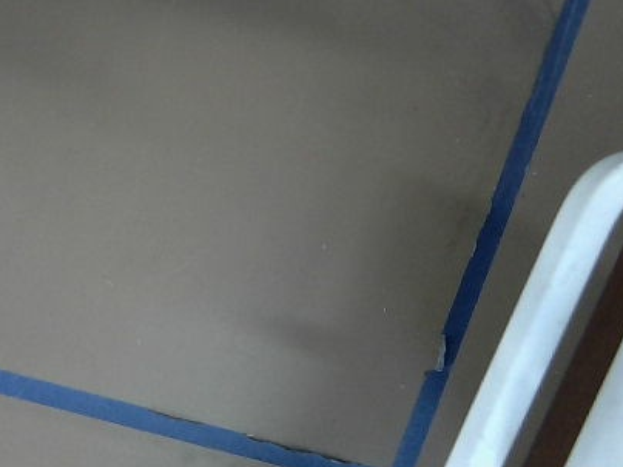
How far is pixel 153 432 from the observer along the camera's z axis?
29.6 centimetres

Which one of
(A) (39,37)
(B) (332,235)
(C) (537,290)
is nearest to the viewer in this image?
(C) (537,290)

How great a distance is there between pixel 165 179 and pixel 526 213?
0.487 ft

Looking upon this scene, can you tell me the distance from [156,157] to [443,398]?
15.8cm

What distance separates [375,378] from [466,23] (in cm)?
15.0

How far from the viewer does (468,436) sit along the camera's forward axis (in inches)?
6.31

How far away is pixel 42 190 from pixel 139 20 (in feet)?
0.245

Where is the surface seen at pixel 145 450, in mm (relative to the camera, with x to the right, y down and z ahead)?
(-69, 91, 297)

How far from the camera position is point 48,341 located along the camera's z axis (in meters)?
0.283

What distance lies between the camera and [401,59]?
0.919 ft

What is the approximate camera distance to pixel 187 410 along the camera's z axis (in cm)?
29.6

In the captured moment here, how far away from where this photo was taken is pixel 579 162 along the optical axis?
29.8cm

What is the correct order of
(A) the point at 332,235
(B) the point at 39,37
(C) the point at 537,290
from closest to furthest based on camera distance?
(C) the point at 537,290
(B) the point at 39,37
(A) the point at 332,235

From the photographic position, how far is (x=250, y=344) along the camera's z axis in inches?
11.59

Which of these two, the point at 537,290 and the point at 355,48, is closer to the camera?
the point at 537,290

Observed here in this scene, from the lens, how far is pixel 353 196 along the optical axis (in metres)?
0.288

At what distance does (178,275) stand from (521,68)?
0.161 metres

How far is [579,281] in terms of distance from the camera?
14.9cm

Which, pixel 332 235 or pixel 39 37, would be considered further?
pixel 332 235

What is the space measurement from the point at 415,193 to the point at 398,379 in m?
0.080

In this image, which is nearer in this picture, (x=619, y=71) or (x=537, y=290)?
(x=537, y=290)

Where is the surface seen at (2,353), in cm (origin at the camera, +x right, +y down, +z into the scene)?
(-12.4, 4.8, 28.2)

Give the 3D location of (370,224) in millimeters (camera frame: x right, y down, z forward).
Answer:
(24, -4, 291)
